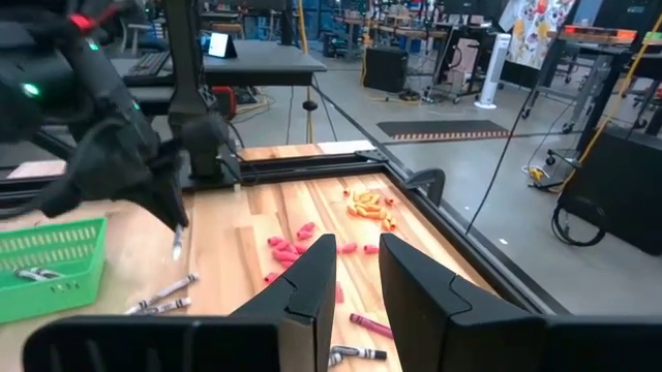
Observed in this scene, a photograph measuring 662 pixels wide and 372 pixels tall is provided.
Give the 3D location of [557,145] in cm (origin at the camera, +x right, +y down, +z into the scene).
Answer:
(224.1, -42.0, 325.0)

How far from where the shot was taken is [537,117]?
3924mm

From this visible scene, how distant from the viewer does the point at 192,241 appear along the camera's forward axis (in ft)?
1.63

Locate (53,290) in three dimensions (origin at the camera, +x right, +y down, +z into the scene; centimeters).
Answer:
(-29.5, 11.0, 35.5)

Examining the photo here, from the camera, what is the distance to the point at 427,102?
435.9 cm

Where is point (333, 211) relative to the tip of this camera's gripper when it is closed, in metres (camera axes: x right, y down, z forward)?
(-0.001, 0.022, 0.480)

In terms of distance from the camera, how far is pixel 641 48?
1755 mm

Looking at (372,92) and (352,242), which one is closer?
(352,242)

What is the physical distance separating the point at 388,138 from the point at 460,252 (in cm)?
277.0

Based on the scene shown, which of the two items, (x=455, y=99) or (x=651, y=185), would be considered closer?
(x=651, y=185)

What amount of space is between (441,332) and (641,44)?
2600 millimetres

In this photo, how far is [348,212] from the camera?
58.9cm

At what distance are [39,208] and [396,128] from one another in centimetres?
332.8

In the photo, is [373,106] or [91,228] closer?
[91,228]

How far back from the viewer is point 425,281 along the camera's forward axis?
7.4cm

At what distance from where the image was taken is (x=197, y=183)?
1.998ft

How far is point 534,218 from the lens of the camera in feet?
7.05

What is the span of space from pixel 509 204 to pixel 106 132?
2478 millimetres

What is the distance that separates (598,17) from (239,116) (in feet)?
10.03

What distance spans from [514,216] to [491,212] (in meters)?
0.14

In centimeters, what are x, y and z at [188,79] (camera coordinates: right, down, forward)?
(-21.9, -17.2, 52.4)

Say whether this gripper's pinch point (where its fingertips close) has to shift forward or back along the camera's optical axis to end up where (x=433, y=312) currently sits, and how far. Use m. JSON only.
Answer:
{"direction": "back", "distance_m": 0.040}

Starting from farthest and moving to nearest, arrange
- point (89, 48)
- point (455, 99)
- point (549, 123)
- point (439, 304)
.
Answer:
point (455, 99), point (549, 123), point (89, 48), point (439, 304)

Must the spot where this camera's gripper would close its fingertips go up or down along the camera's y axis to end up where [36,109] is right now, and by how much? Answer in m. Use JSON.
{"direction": "up", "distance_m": 0.075}

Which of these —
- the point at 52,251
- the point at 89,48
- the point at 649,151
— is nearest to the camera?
the point at 89,48

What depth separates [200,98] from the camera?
1.763 feet

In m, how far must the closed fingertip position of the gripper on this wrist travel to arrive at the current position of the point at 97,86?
0.30
